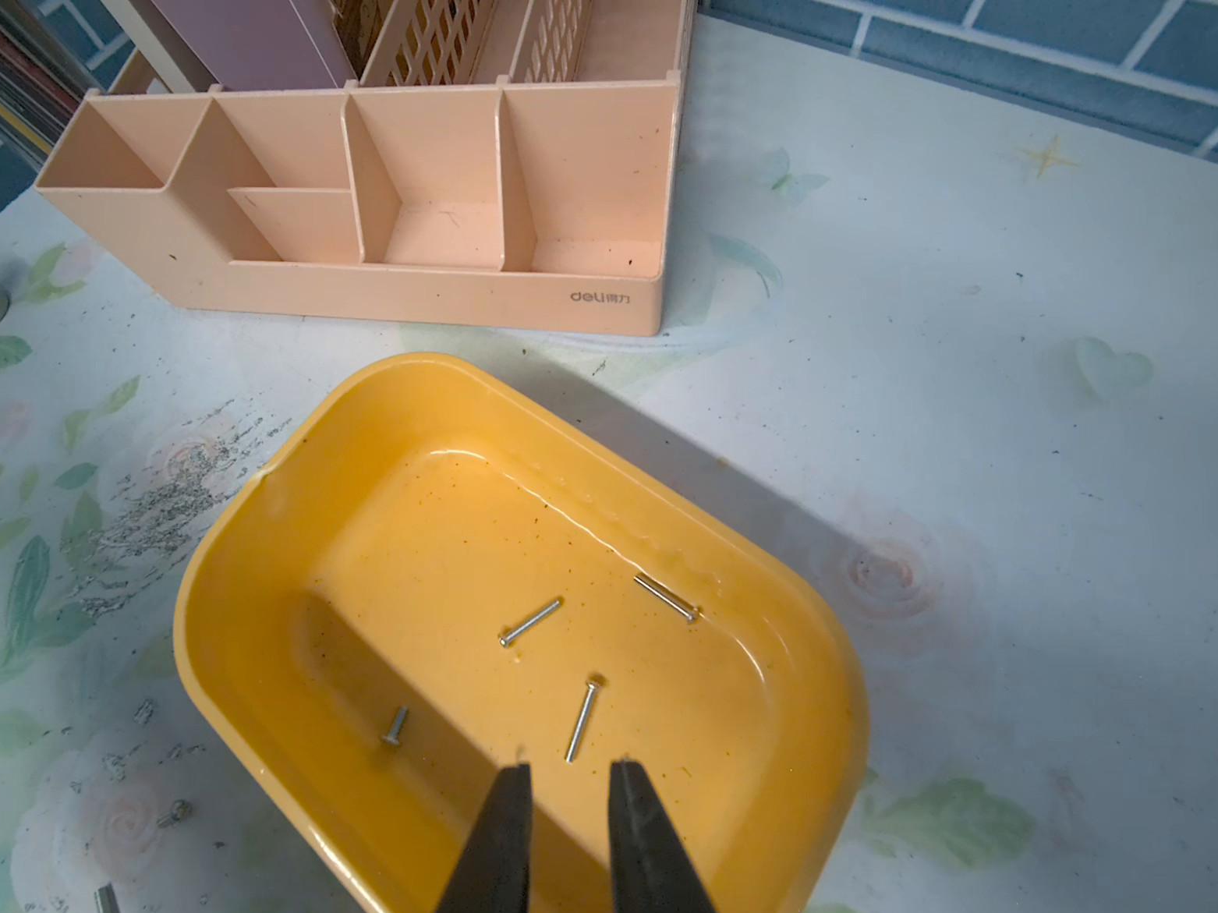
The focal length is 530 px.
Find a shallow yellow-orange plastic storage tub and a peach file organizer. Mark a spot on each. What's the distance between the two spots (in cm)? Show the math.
Shallow yellow-orange plastic storage tub: at (437, 511), depth ≈ 28.5 cm
Peach file organizer: at (458, 189), depth ≈ 31.1 cm
Offset in the image plane ≈ 17.7 cm
Depth offset = 31.1 - 28.5 = 2.6 cm
Distance = √(offset in the image plane² + depth offset²) = √(17.7² + 2.6²) = 17.9 cm
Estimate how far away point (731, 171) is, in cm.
34.9
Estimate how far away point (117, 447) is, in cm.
32.9
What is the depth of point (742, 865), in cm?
20.6
